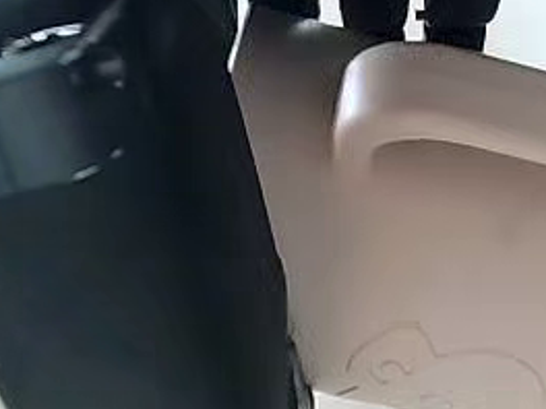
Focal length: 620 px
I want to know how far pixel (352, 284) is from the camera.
~9.8 cm

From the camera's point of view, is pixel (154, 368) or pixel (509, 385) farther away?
pixel (509, 385)

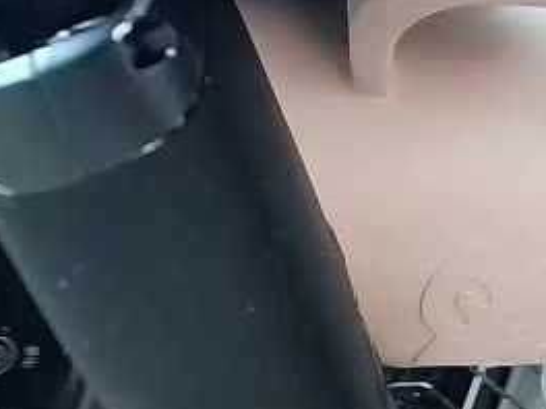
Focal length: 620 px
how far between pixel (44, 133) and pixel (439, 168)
~6.0 cm

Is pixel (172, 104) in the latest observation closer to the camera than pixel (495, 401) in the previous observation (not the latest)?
yes

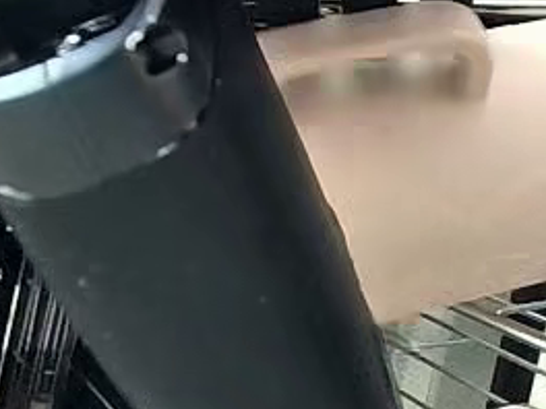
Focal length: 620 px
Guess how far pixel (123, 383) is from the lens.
~7.6 cm

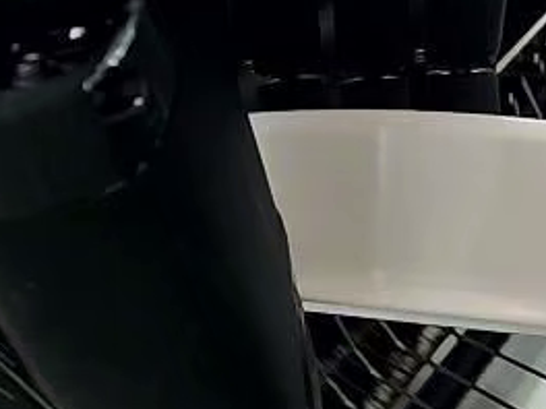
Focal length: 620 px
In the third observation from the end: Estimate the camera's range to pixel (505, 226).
~9.6 cm

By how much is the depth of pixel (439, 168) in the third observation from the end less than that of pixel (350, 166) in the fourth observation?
2.2 cm

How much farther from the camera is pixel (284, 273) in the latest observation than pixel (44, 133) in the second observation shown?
3.2 cm

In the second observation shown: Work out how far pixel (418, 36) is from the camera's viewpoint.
~9.0 cm

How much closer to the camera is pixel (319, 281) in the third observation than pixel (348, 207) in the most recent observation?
4.8 cm

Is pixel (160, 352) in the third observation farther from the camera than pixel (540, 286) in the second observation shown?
no

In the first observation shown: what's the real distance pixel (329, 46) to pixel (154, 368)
~6.1 cm

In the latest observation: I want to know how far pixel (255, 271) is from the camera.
~7.6 cm

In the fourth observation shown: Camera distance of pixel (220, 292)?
~7.3 cm

